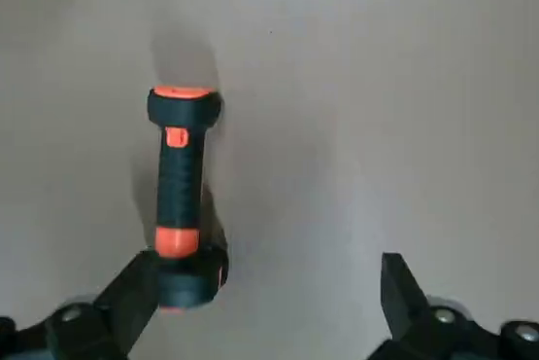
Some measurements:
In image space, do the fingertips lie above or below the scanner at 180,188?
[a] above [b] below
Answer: [b]
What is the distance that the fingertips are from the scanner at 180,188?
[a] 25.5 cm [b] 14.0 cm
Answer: [b]
